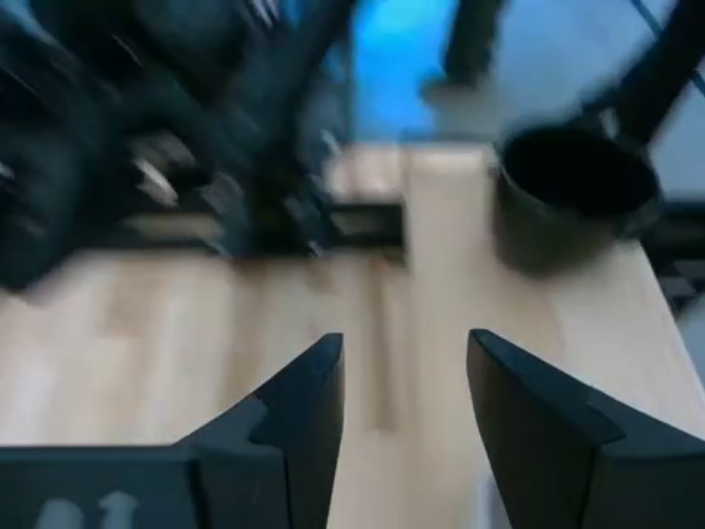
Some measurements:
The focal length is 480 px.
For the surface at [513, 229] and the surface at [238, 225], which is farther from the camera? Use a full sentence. Of the surface at [513, 229] and the surface at [238, 225], the one with the larger depth is the surface at [238, 225].
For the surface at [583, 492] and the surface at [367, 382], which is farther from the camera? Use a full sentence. Of the surface at [583, 492] and the surface at [367, 382], the one with the larger depth is the surface at [367, 382].
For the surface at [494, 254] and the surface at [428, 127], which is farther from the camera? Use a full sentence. Of the surface at [494, 254] and the surface at [428, 127], the one with the larger depth is the surface at [428, 127].
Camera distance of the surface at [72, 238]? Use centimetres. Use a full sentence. In camera coordinates, the surface at [72, 238] has a depth of 22.8 cm.
